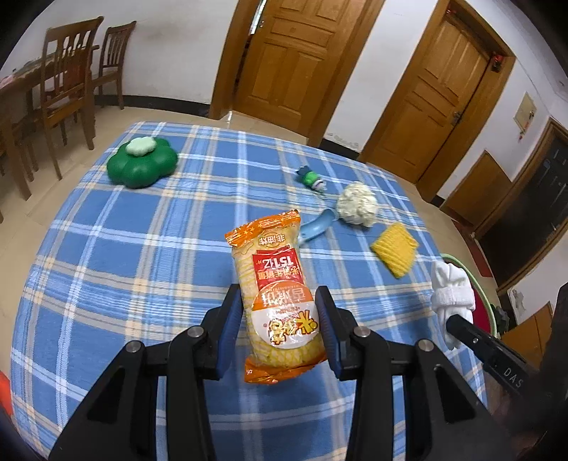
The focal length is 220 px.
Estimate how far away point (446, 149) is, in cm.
163.3
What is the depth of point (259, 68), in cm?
149.8
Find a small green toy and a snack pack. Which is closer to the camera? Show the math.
Small green toy: at (308, 178), depth ≈ 29.8 cm
Snack pack: at (280, 312), depth ≈ 10.4 cm
Comparison: 10.4 < 29.8
Closer to the camera: snack pack
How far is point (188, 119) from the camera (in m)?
1.51
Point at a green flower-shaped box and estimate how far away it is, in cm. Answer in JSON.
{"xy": [135, 170], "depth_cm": 19.7}
